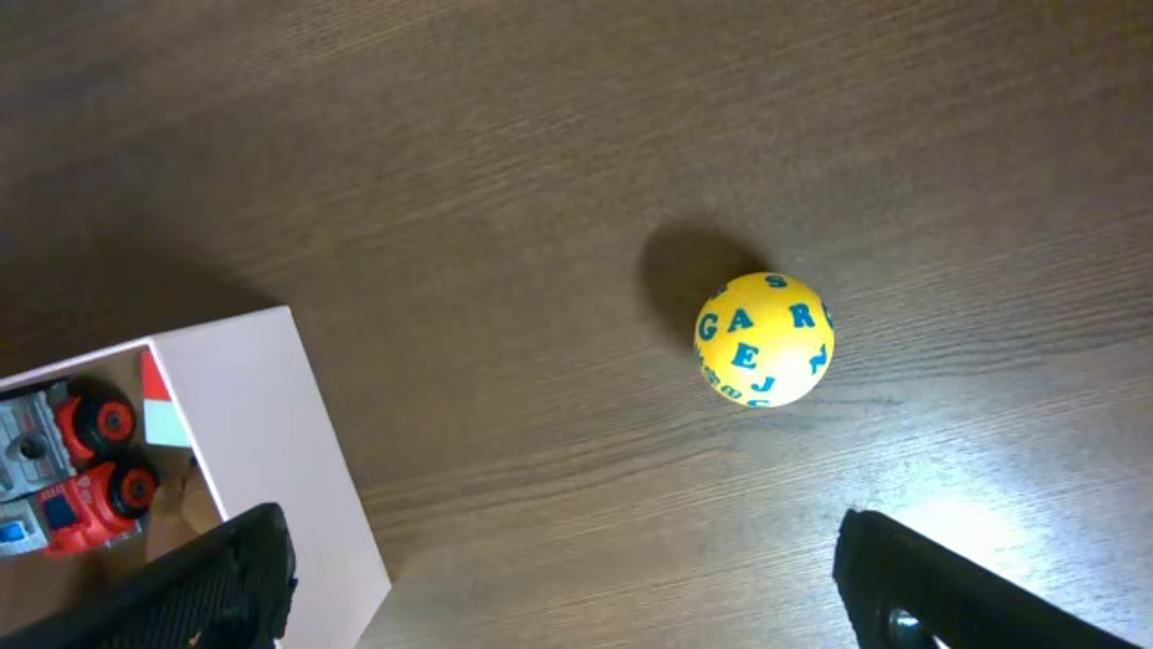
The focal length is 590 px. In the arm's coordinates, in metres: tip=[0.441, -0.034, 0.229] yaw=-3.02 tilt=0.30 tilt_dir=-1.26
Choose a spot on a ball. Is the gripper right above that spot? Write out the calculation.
Ball: pixel (762, 348)
Going straight down, the gripper lands at: (599, 330)
Offset right in the picture ~ 0.075 m
Offset up in the picture ~ 0.002 m
Picture right, in the arm's axes = (cos(yaw), sin(yaw)) = (cos(-3.02), sin(-3.02)) = (-0.993, -0.121)
Picture up, in the arm's axes = (-sin(yaw), cos(yaw)) = (0.121, -0.993)
Move = offset right * picture right + offset up * picture up = 0.075 * (-0.993, -0.121) + 0.002 * (0.121, -0.993) = (-0.074, -0.011) m
Target = tip + move = (0.441, -0.034) + (-0.074, -0.011) = (0.367, -0.045) m
Length of the move = sqrt((-0.074)**2 + (-0.011)**2) = 0.075 m
Lined up (within 0.02 m)? 0.075 >= 0.02, so no
